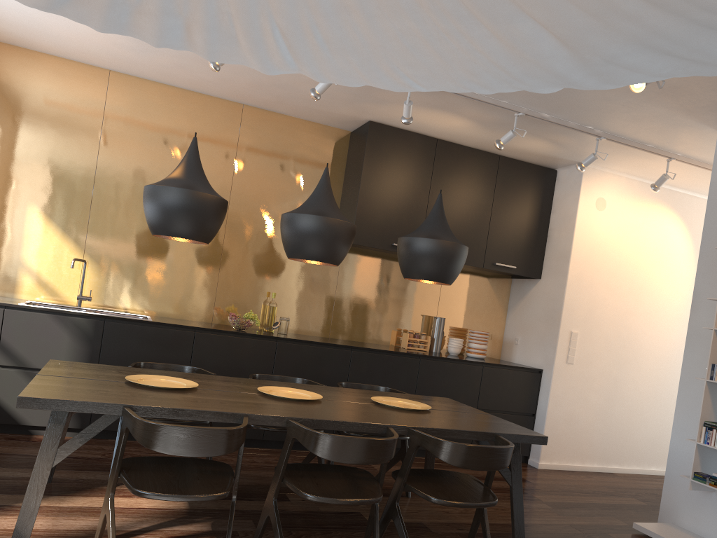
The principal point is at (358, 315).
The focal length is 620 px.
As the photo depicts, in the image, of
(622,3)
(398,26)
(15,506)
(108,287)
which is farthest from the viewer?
(108,287)

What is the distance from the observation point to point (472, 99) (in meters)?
4.31

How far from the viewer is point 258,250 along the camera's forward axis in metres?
5.44

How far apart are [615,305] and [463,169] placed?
192cm

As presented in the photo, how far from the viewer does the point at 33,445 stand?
4.07 meters

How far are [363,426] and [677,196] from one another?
4653 mm

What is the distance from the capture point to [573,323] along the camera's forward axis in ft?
18.5

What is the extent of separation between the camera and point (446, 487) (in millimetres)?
3024

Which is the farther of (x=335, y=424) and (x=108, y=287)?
(x=108, y=287)

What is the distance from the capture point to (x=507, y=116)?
15.3ft

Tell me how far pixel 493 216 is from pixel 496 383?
153cm

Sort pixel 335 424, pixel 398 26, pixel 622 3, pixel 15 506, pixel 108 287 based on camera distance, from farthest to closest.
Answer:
pixel 108 287, pixel 15 506, pixel 335 424, pixel 398 26, pixel 622 3

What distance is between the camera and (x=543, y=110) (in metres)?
4.42

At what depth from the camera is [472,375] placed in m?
5.47

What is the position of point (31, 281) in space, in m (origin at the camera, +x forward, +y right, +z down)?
(4.83, -2.55, -0.26)

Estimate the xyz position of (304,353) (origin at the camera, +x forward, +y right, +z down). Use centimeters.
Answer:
(491, -43, 30)

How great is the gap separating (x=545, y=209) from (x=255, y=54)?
5634 mm

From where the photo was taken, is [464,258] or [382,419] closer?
[382,419]

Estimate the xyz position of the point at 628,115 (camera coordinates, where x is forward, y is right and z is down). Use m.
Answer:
(4.27, 1.86, -1.38)

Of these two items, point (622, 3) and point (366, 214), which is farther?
point (366, 214)

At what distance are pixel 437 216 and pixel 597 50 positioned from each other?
3040mm

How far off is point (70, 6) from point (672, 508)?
4.68 metres

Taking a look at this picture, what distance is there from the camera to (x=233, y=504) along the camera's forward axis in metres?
2.70
